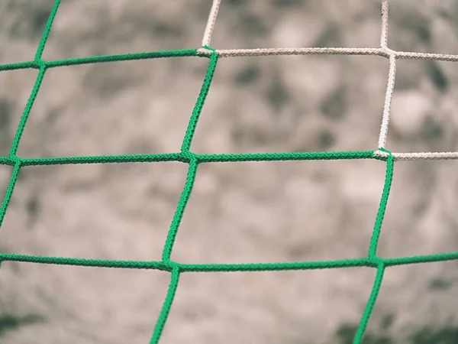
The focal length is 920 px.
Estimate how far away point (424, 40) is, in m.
0.68
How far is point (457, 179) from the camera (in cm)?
65.9
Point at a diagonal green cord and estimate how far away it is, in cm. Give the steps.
Location: (382, 206)
Edges: (371, 257), (391, 153)
Size in pixels = sqrt((391 - 371)**2 + (257 - 153)**2) = 106 px
Real size ~ 7.0 cm
Depth = focal length * real size / size in pixels = 920 * 7.0 / 106 = 60.8 cm
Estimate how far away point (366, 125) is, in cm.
65.1
